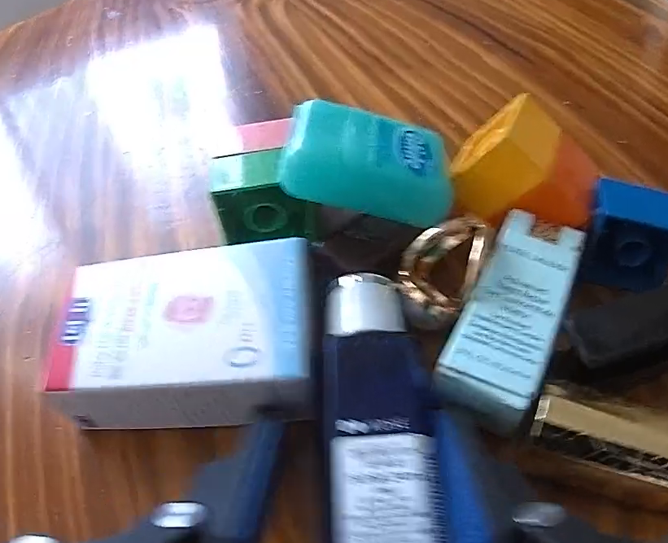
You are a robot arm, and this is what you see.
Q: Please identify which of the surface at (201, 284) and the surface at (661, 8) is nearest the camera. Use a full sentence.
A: In this photo, of the surface at (201, 284) and the surface at (661, 8), the one closer to the camera is the surface at (201, 284).
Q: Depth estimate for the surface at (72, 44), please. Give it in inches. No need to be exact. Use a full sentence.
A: The surface at (72, 44) has a depth from the camera of 15 inches.
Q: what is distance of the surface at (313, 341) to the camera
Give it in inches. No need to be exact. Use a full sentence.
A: Seen from the camera, the surface at (313, 341) lies at a depth of 5 inches.
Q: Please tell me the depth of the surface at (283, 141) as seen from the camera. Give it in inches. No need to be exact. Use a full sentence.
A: The image puts the surface at (283, 141) at a depth of 7 inches.
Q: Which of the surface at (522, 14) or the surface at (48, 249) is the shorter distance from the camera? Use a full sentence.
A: Of the surface at (522, 14) and the surface at (48, 249), the one in front from the camera's view is the surface at (48, 249).
